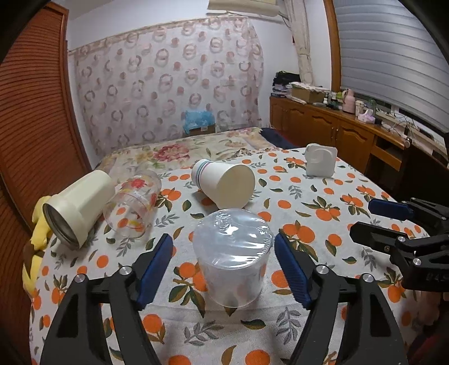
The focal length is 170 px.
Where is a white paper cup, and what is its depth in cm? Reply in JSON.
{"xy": [228, 184], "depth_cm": 22.0}
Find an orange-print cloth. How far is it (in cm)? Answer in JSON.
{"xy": [187, 328], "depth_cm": 11.9}
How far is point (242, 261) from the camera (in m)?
0.10
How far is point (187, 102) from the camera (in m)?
1.82
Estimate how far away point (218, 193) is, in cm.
21.5
